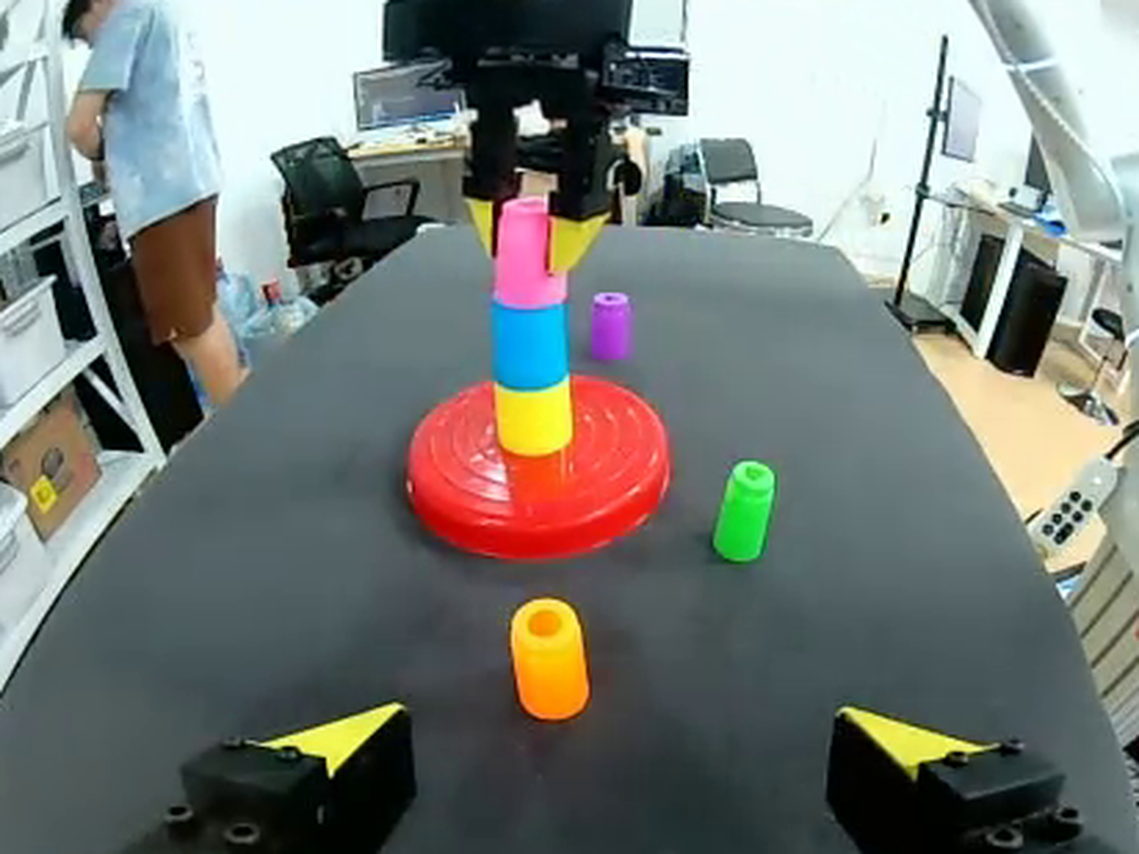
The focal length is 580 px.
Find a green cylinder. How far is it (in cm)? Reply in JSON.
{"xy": [742, 526], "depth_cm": 31.0}
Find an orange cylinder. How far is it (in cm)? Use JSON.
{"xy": [546, 628], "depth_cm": 23.4}
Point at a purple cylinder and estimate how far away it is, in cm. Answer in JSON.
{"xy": [612, 324], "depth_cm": 48.2}
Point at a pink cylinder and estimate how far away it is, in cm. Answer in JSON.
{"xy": [521, 263], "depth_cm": 28.2}
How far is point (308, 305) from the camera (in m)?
1.588
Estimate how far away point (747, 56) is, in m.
2.545
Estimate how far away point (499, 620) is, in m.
0.290
